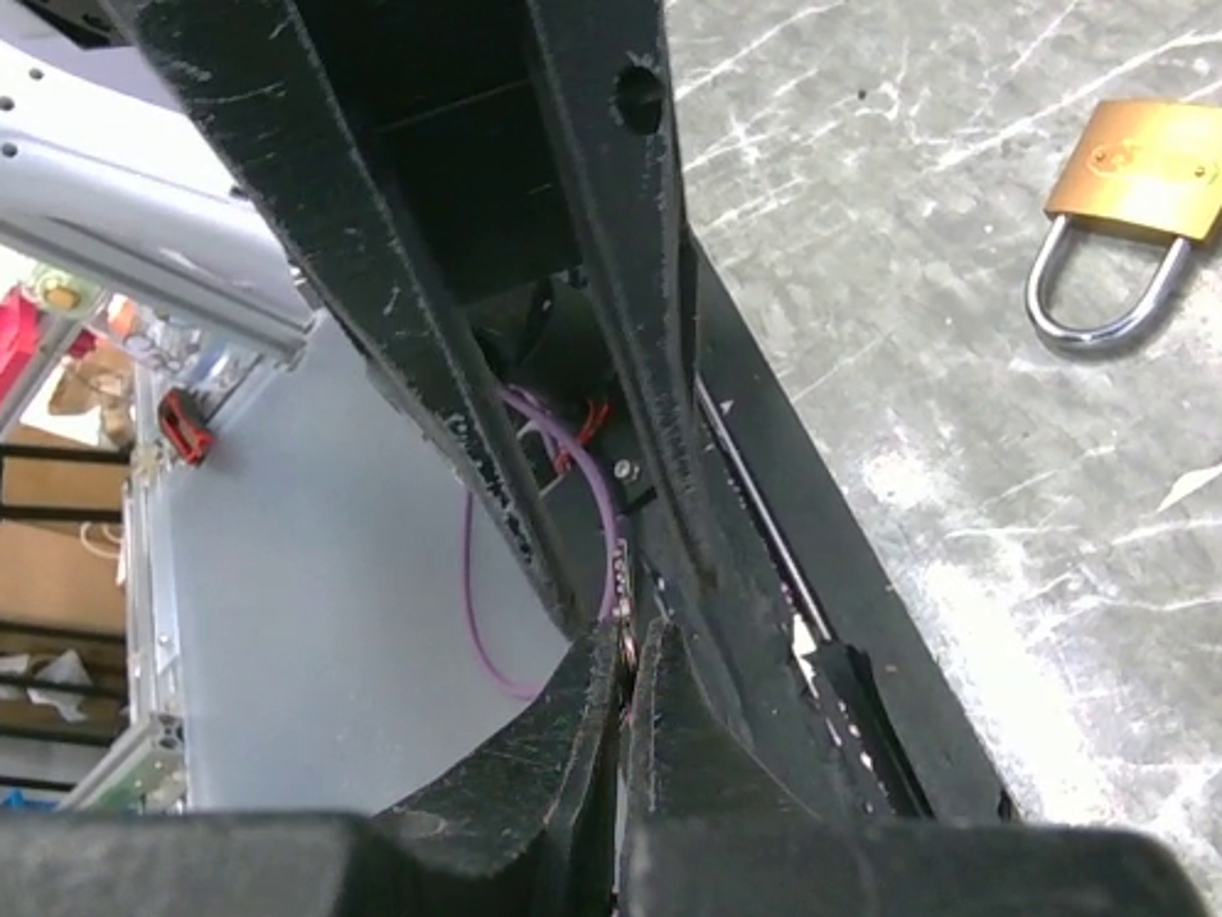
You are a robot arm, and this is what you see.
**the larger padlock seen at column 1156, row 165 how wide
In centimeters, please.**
6.0 centimeters

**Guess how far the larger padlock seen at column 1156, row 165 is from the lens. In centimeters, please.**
37.0 centimeters

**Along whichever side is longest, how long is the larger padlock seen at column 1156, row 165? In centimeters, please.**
10.3 centimeters

